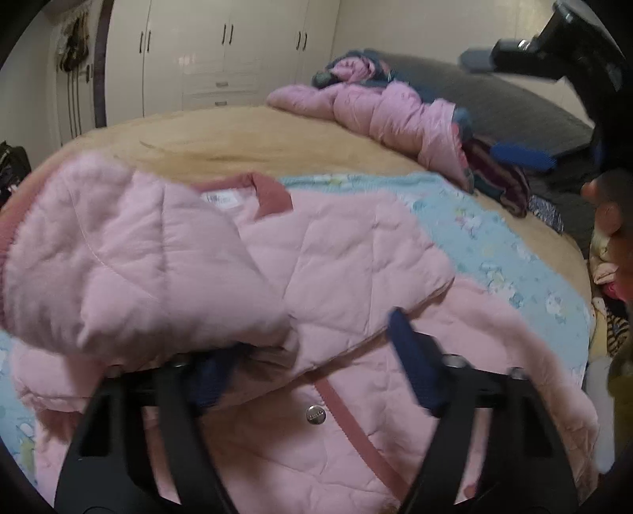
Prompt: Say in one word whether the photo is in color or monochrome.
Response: Color

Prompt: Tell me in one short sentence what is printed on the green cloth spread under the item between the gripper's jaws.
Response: The cloth is light blue, not green, and has small white figures printed on it.

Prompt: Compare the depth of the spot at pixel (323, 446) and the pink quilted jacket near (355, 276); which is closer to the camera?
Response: the spot at pixel (323, 446)

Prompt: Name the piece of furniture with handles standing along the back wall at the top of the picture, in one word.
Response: Wardrobe

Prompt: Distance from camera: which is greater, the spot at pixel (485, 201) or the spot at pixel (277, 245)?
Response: the spot at pixel (485, 201)

